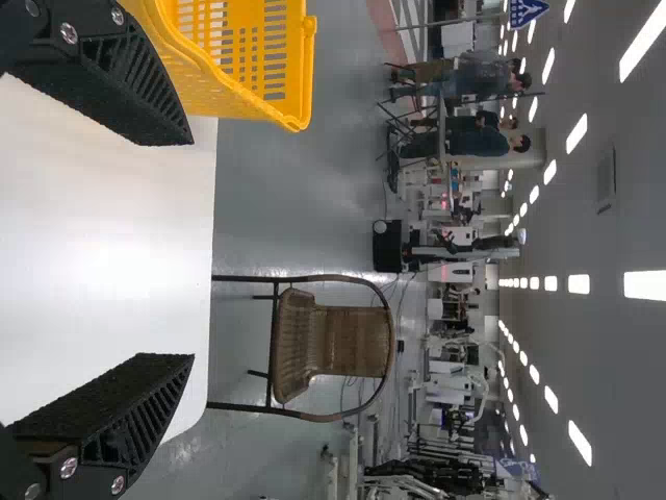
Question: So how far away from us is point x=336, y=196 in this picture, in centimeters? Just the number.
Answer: 339.1

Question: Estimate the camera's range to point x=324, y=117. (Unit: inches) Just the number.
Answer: 121.9

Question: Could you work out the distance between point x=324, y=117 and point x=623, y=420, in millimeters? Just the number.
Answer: 4447

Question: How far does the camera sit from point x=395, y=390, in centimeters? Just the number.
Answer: 602.2

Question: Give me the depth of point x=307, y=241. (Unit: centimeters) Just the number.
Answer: 279.9

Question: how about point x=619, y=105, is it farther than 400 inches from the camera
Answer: no

